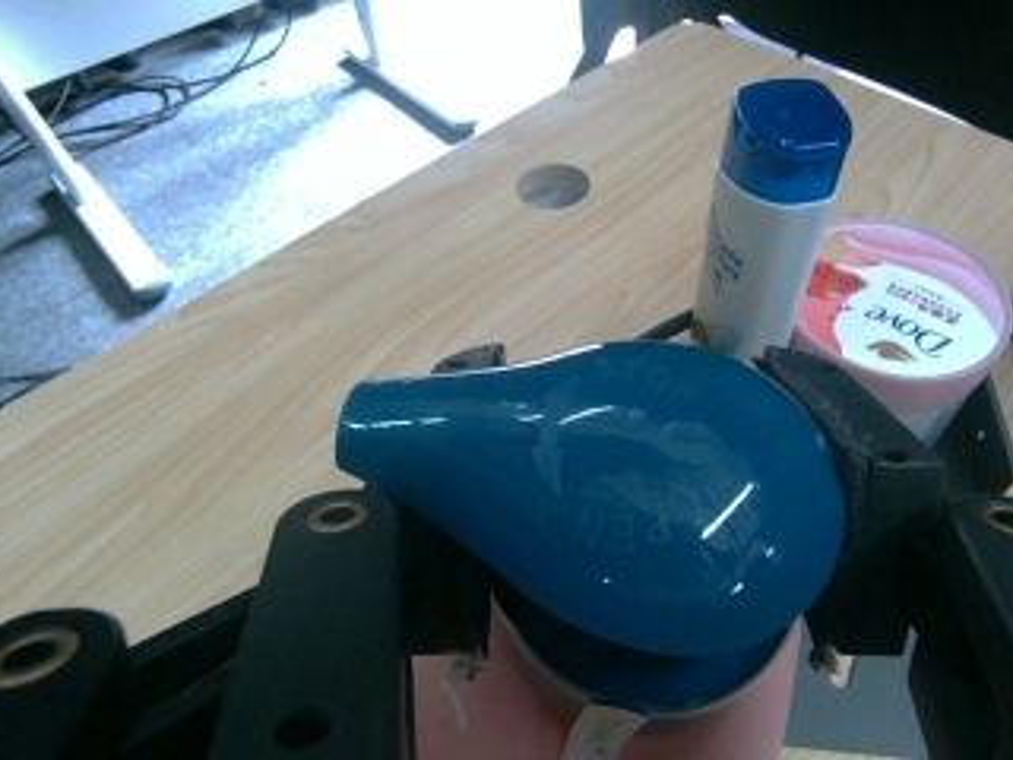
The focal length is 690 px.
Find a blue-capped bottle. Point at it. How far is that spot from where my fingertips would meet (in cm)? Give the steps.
Where the fingertips would meet: at (628, 426), depth ≈ 11.4 cm
Blue-capped bottle: at (786, 144), depth ≈ 20.6 cm
Ahead = object depth - fingertip depth = 20.6 - 11.4 = 9.2 cm
Right of the fingertips ≈ 5.5 cm
Down from the fingertips ≈ -7.9 cm
Straight-line distance = √(ahead² + right² + down²) = √(9.2² + 5.5² + (-7.9)²) = 13.3 cm
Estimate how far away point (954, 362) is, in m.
0.27
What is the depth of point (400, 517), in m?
0.08
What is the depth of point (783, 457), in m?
0.07
